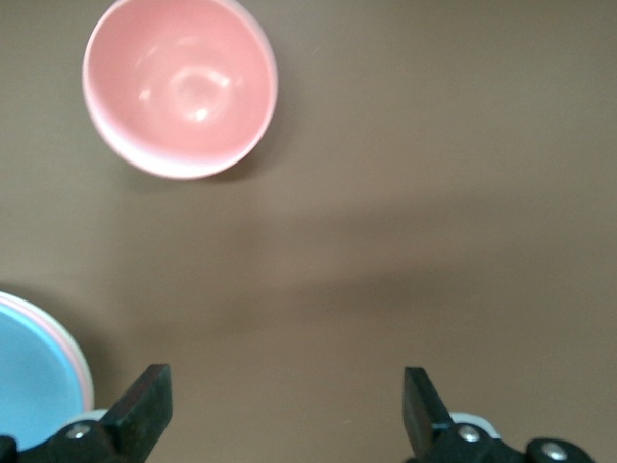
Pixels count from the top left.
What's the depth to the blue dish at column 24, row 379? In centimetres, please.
The depth is 34.5 cm.
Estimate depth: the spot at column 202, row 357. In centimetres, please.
Estimated at 37.6 cm.
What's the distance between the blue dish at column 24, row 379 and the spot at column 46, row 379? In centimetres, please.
Roughly 2.1 cm in a straight line.
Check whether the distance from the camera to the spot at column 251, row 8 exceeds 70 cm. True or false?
false
